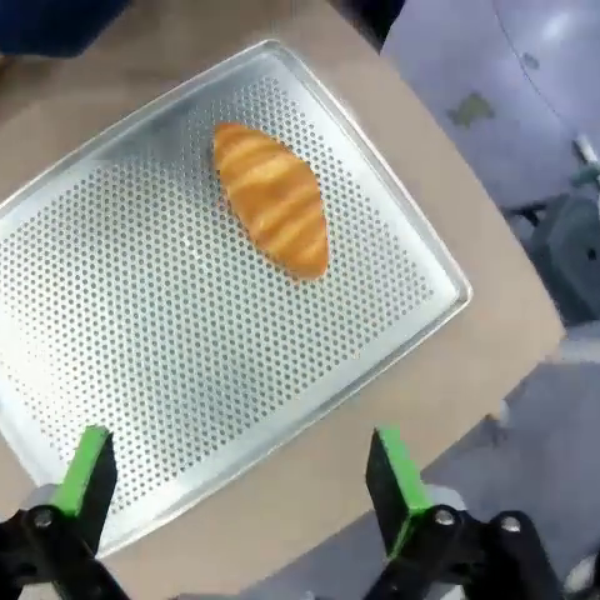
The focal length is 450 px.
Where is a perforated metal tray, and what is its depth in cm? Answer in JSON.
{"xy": [113, 300], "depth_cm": 36.5}
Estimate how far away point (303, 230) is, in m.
0.33
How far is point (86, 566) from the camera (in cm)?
7.8
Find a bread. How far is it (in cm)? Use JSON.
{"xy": [271, 188], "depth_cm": 32.3}
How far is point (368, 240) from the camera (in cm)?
37.3
